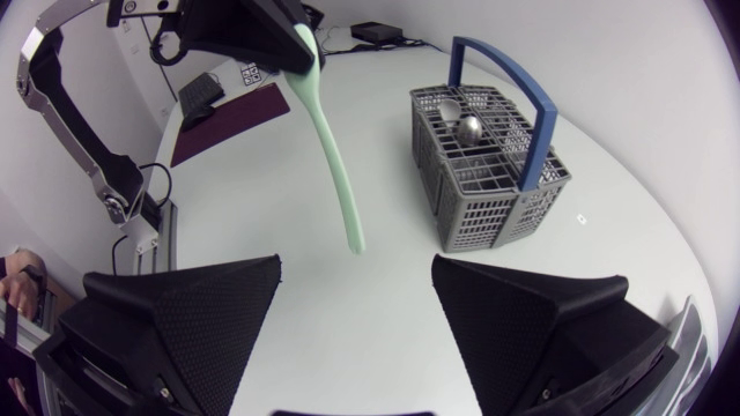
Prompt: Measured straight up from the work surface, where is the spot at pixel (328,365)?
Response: It's 0.0 centimetres up.

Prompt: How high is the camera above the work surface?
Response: The camera is at 30.1 centimetres.

